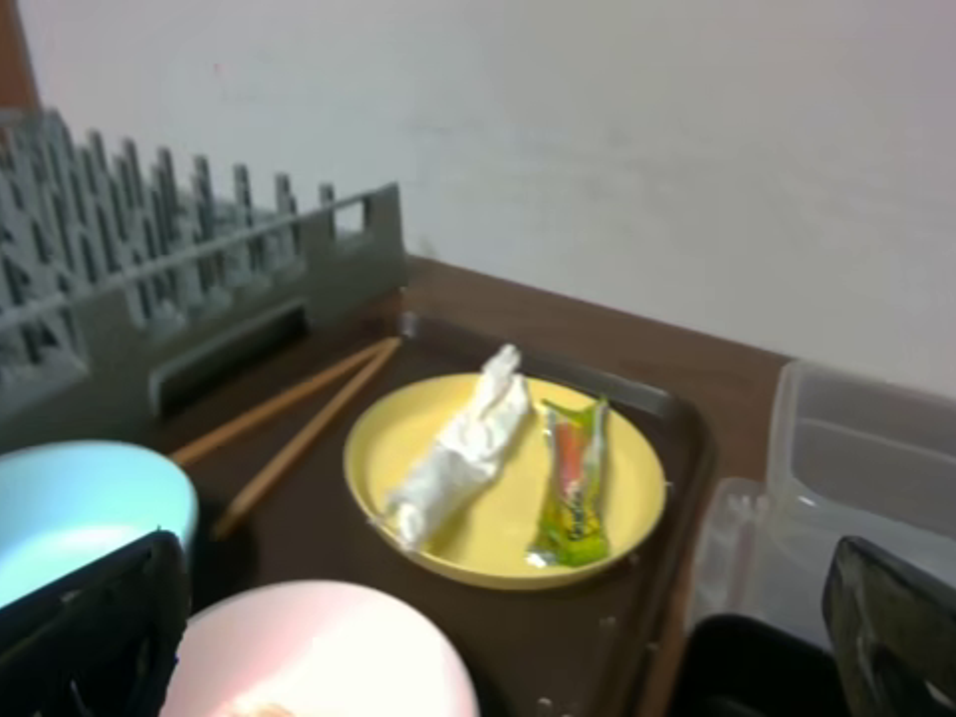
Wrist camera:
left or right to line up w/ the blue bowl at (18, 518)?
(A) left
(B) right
(A) left
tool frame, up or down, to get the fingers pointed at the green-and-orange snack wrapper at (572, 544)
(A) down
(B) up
(A) down
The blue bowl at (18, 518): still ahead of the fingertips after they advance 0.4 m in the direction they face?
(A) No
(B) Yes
(A) No
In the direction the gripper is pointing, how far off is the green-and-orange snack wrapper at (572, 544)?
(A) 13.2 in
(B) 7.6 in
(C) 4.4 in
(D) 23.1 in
(B) 7.6 in
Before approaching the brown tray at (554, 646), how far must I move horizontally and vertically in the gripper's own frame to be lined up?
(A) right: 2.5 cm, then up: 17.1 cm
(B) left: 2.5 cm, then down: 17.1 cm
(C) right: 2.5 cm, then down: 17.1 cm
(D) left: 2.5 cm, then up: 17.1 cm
(C) right: 2.5 cm, then down: 17.1 cm
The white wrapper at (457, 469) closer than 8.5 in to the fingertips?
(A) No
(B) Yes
(A) No
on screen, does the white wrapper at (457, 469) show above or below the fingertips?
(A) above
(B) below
(A) above
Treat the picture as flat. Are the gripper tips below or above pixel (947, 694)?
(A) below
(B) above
(B) above
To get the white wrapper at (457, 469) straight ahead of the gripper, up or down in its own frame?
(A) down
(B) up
(A) down
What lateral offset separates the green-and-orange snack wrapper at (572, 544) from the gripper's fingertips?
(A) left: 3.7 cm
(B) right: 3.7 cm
(B) right: 3.7 cm
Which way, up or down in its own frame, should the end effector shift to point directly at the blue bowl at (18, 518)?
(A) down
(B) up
(A) down
